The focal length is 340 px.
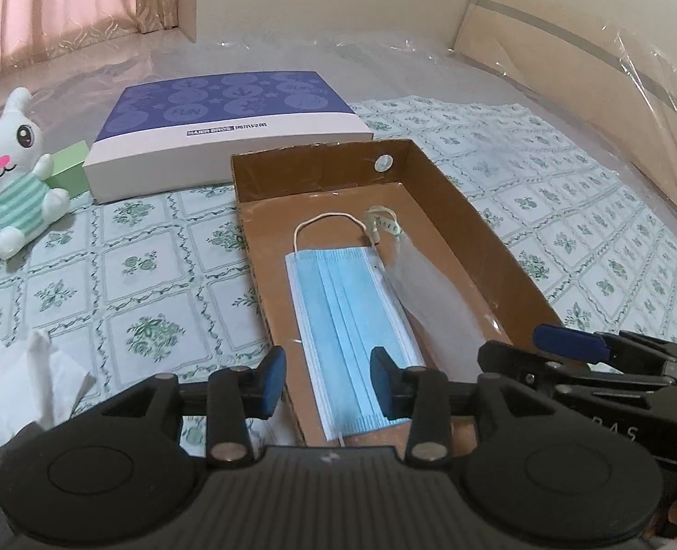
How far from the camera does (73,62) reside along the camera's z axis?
859 mm

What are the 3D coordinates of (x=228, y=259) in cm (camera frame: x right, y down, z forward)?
(-10.4, -1.4, 31.5)

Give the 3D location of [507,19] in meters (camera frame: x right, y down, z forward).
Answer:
(0.768, -1.135, 1.068)

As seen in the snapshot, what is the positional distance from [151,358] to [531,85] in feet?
5.147

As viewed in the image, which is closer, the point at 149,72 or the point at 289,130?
the point at 289,130

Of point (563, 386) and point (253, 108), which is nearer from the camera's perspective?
point (563, 386)

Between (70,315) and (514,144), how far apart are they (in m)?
0.785

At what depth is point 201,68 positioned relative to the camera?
655 millimetres

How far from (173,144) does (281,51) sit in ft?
2.229

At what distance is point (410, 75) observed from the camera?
0.816 m

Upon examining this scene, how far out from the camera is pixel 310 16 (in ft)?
3.280

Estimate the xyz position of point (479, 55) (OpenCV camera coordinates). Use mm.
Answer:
(673, -1030, 1274)

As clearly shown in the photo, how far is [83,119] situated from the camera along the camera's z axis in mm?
470

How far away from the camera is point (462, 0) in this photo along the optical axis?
1165 mm

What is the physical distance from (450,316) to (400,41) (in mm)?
1238

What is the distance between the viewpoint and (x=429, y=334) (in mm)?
282

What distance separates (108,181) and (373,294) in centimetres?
32.3

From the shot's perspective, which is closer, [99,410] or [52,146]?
[99,410]

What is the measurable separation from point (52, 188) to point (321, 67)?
0.687 m

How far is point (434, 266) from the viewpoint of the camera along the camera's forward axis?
336 mm

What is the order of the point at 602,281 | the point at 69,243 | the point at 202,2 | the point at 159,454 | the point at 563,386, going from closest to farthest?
the point at 159,454, the point at 563,386, the point at 69,243, the point at 602,281, the point at 202,2

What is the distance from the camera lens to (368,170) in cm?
39.7

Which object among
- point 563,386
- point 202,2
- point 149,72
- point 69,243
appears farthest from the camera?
point 202,2
